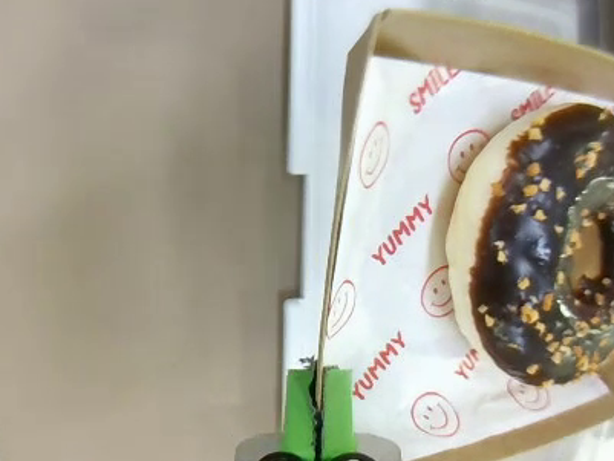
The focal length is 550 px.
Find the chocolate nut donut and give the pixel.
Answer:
(567, 261)

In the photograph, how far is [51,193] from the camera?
38.1cm

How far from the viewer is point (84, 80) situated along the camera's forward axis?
374mm

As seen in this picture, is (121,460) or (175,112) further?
(121,460)

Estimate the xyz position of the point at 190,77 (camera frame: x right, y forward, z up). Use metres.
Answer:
(-0.087, 0.398, 0.115)

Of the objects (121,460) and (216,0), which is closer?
(216,0)

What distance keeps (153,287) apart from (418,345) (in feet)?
0.97

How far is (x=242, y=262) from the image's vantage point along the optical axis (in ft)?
1.44

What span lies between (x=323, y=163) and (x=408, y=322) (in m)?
0.27

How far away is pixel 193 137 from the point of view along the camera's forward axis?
1.336ft

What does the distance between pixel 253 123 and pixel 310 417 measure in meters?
0.32

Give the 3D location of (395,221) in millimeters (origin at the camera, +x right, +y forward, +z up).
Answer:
(25, 157, 3)

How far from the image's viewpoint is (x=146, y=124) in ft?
1.29

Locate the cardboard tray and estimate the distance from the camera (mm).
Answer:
(426, 290), 164 mm

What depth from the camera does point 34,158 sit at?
14.65 inches

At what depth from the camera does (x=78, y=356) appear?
407 millimetres

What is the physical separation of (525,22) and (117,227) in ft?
1.32

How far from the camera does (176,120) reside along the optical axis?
0.40m
